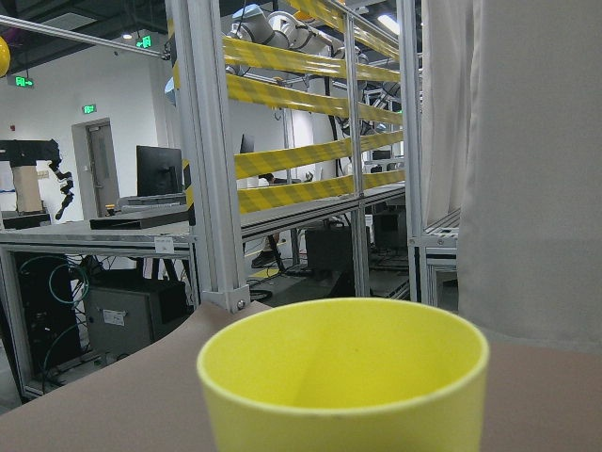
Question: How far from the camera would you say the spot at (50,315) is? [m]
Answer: 1.990m

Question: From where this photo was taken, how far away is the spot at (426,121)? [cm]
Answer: 104.8cm

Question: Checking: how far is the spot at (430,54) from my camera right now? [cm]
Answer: 102.8cm

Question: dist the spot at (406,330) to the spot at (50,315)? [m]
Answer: 2.219m

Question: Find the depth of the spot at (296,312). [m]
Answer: 0.154m

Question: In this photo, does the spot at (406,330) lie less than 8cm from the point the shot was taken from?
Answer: No

